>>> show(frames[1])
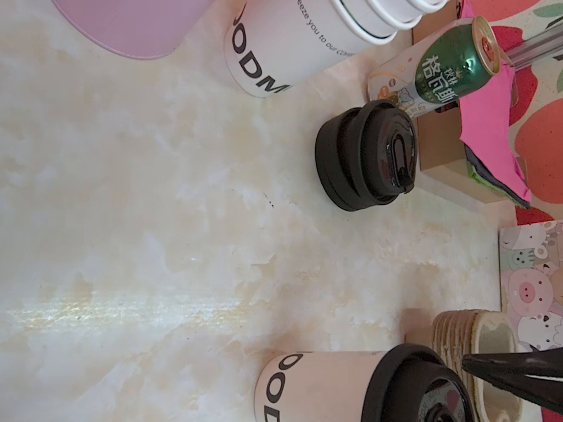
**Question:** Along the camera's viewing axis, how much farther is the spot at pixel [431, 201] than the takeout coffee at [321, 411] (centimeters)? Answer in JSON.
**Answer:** {"answer_cm": 29.1}

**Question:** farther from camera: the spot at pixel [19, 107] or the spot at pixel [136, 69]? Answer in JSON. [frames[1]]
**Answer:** {"answer": "spot at pixel [136, 69]"}

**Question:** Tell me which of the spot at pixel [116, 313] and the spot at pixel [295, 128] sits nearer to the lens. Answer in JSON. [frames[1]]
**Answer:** {"answer": "spot at pixel [116, 313]"}

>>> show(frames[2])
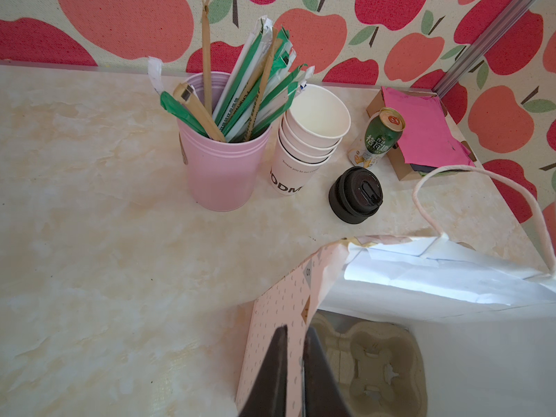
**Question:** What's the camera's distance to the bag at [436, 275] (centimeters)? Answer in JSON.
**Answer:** {"answer_cm": 15.4}

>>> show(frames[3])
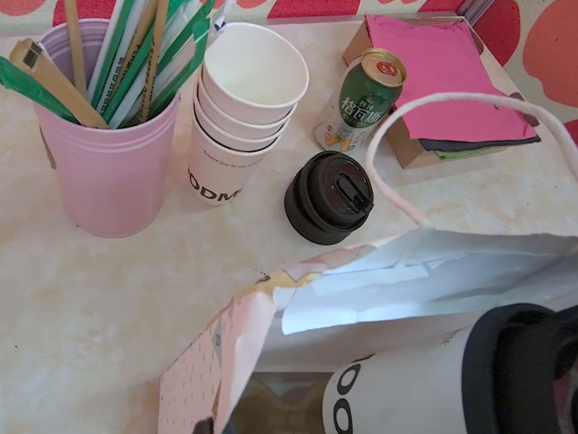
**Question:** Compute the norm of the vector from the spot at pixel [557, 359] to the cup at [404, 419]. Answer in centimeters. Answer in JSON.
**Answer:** {"answer_cm": 6.0}

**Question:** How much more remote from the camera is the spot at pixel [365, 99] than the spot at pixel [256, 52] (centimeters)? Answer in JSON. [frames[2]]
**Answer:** {"answer_cm": 36.2}

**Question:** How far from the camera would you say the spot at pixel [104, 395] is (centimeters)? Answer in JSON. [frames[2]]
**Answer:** {"answer_cm": 26.9}

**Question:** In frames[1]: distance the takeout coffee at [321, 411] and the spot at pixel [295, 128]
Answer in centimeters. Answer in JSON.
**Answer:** {"answer_cm": 22.5}

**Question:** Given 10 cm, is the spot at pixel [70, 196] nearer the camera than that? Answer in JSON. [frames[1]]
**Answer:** {"answer": false}

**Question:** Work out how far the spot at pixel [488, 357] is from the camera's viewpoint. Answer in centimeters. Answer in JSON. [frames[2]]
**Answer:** {"answer_cm": 23.0}

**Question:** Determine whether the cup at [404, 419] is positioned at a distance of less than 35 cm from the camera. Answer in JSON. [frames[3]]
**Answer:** {"answer": true}

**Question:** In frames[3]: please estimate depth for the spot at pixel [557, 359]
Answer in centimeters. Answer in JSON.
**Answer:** {"answer_cm": 14.2}

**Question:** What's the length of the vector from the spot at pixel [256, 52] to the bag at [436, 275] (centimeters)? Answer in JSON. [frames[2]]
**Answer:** {"answer_cm": 25.0}

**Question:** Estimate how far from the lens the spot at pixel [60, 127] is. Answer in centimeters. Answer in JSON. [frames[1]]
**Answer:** {"answer_cm": 20.6}

